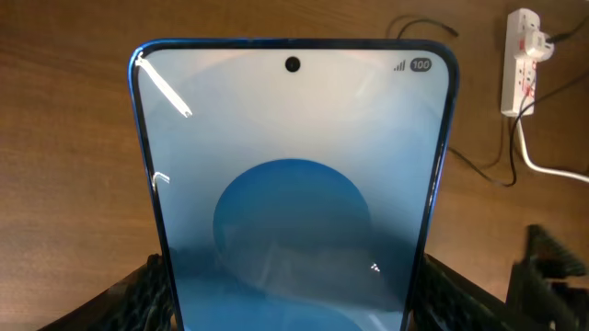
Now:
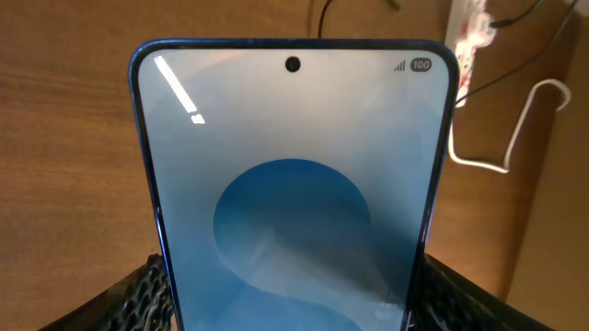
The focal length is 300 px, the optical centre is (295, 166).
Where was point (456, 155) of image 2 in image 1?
[534, 164]
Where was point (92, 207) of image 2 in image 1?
hidden
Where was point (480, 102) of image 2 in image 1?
[548, 112]
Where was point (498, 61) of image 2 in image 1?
[562, 75]
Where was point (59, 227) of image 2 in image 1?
hidden
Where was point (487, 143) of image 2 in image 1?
[564, 153]
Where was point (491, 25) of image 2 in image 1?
[548, 40]
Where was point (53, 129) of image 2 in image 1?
hidden
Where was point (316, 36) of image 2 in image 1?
hidden
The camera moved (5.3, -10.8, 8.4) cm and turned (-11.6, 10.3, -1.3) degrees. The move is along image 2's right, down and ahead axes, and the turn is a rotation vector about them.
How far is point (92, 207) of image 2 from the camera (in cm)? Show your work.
In image 1: hidden, so can't triangulate
Depth by eye ≈ 31.2 cm
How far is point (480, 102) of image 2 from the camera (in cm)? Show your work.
In image 1: (548, 112)
Lens distortion: small
Without the rotation = (548, 112) rotated by (11.6, -10.3, 1.3) degrees = (479, 62)
Disparity in y = 62 - 102 = -40 px
Pixels from centre = 62 - 166 = -104 px
Depth = (focal length · move down - pixels from centre · move ahead) / disparity = (300 · (-10.8) - (-104) · 8.4) / (-40) = (-3240 - (-873.6)) / (-40) = -2366.4 / (-40) = 59.2 cm
